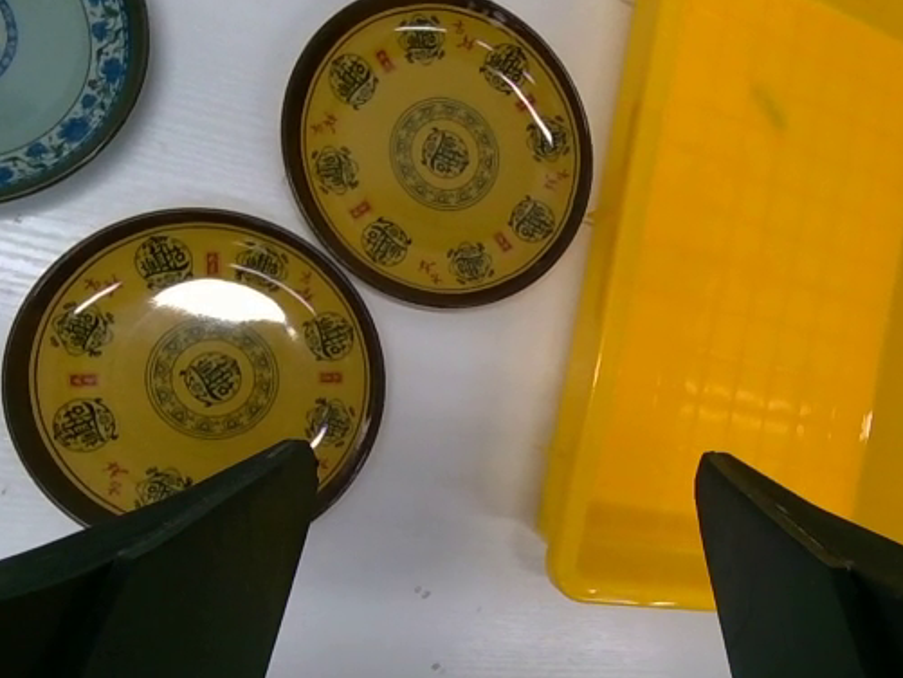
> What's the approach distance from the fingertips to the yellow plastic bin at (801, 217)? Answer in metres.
0.269
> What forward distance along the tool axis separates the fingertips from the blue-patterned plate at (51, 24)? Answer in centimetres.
21.0
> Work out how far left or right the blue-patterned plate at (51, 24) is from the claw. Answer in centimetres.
left by 19.1
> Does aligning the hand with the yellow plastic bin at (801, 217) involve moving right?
yes
